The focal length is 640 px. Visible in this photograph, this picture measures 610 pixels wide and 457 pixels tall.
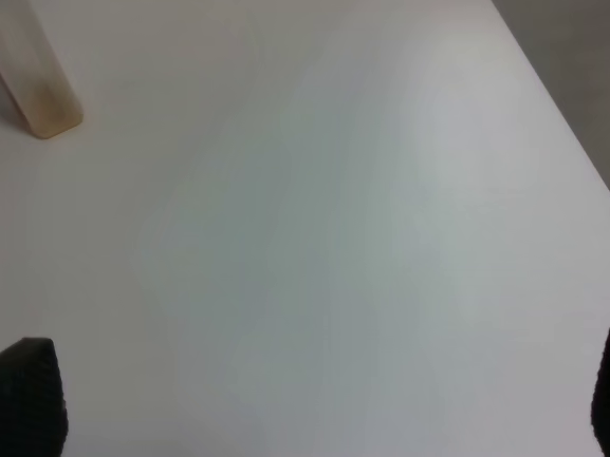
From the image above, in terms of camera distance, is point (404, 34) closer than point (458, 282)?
No

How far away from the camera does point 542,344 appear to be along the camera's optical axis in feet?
1.156

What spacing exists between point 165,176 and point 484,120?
23.5 cm

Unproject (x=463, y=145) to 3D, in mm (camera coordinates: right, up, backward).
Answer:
(113, 60, -459)

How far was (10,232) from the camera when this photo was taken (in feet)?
1.361

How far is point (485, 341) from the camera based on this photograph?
1.163ft

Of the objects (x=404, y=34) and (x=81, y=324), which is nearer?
(x=81, y=324)

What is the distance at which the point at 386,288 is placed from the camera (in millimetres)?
379

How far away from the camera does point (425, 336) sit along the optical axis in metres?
0.357

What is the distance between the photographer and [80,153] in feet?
1.513

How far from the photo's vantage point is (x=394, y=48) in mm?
537

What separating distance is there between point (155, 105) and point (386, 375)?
279mm

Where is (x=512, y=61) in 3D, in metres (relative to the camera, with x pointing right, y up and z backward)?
(0.167, 0.135, -0.523)

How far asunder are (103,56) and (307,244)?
0.262m

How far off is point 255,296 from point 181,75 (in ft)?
0.738

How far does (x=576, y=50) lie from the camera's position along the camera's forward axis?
38.24 inches

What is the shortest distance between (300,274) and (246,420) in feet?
0.314

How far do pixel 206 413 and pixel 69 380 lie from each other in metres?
0.077

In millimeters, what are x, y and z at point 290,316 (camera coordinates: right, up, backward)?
(-8, -50, -368)

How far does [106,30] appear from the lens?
0.560 metres

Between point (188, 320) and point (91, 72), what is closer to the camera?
point (188, 320)
